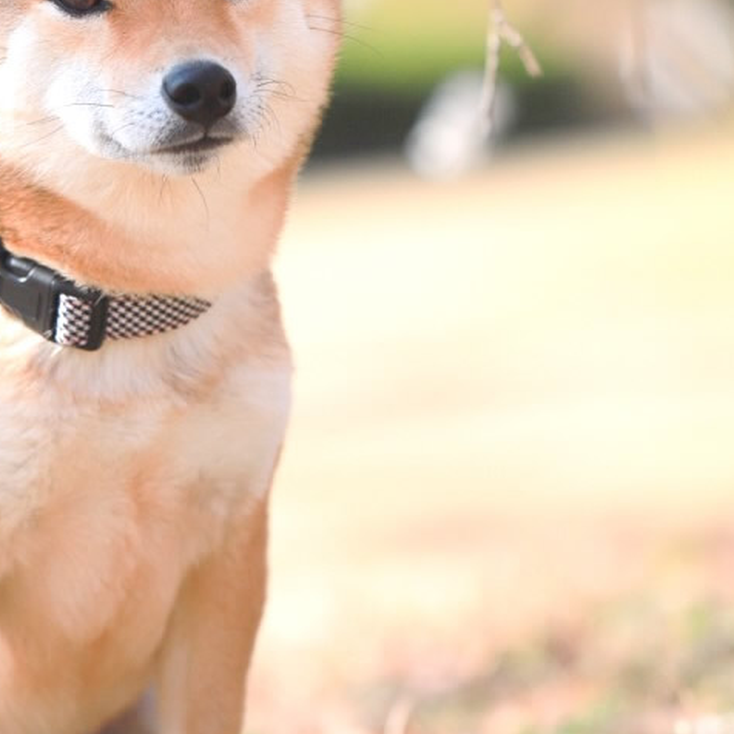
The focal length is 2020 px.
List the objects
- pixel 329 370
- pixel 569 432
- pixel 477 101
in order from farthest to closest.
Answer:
pixel 329 370 → pixel 569 432 → pixel 477 101

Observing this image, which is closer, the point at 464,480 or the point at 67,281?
the point at 67,281

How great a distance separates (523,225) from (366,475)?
21.4 feet

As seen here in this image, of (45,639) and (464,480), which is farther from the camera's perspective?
(464,480)

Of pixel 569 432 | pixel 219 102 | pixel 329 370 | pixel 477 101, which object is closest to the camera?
pixel 219 102

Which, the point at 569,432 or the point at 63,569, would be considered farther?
the point at 569,432

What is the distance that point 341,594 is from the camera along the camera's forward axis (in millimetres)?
6617

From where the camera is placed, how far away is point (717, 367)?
10978mm

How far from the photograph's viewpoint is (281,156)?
286 cm

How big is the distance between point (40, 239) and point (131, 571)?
49 cm

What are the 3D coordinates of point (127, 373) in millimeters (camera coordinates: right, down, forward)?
(-332, 10, 2800)

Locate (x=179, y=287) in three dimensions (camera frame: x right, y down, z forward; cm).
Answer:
(-26, -11, 283)

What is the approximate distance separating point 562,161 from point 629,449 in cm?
950

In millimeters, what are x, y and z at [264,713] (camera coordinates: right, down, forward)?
(-250, 832, 4968)

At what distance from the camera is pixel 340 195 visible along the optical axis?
18.9 metres

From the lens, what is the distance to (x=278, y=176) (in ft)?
9.47

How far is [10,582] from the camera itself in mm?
2875

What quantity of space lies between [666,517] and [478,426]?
9.64 ft

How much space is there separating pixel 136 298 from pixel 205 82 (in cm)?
34

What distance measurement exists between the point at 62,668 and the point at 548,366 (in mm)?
9026

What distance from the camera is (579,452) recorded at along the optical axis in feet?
31.6

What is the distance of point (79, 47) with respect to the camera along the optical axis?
9.02 ft

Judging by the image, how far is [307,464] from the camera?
10.2 meters
